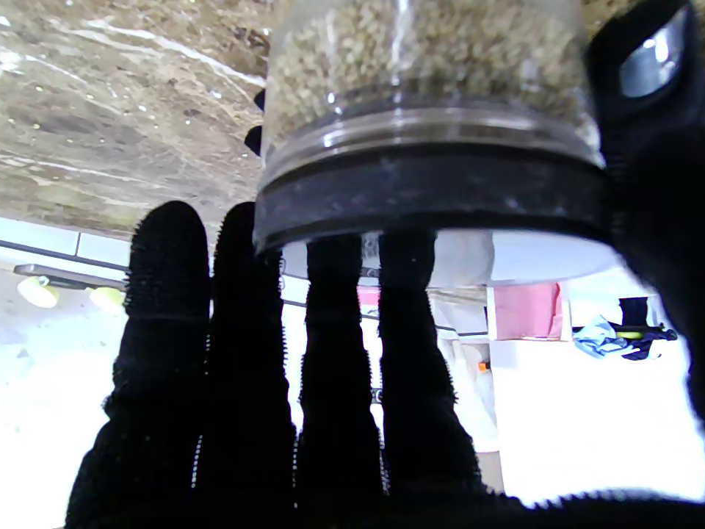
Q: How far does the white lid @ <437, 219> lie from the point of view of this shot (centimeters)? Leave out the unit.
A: 6.6
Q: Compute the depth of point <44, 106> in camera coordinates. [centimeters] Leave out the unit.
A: 21.1
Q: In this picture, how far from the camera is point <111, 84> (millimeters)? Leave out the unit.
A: 192
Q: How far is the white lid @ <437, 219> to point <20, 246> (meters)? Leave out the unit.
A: 0.618
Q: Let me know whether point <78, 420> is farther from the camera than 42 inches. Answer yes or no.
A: No.
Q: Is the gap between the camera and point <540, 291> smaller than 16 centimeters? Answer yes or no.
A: No.
